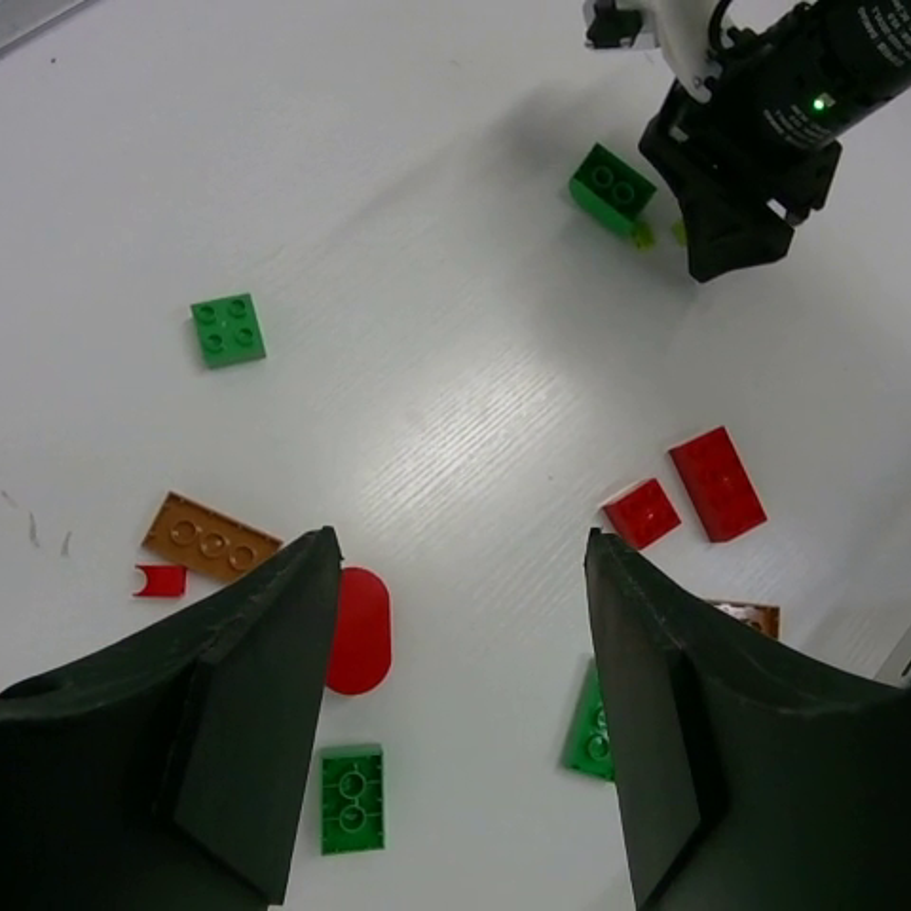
Operator: Would a leftward move of the gripper carry it away from the orange-brown plastic brick at (x=192, y=536)? Write 1 for yes and 0 for no.
Robot: 0
Operator: Pick the green brick at (x=353, y=769) as your reference: is the orange-brown plastic brick at (x=192, y=536) to the left or to the right in the frame?
Robot: Left
Operator: Is the red plastic brick at (x=720, y=488) to the left of the tool center point of the end effector? Write 1 for yes and 0 for no.
Robot: 0
Operator: To bring the green brick at (x=353, y=769) over to the orange-brown plastic brick at (x=192, y=536), does the robot need to move it down or up in the image?
Robot: Up
Operator: Which way does the red plastic brick at (x=720, y=488) have to go in the picture to reach the green brick at (x=353, y=769)? Up or down?
Robot: Down
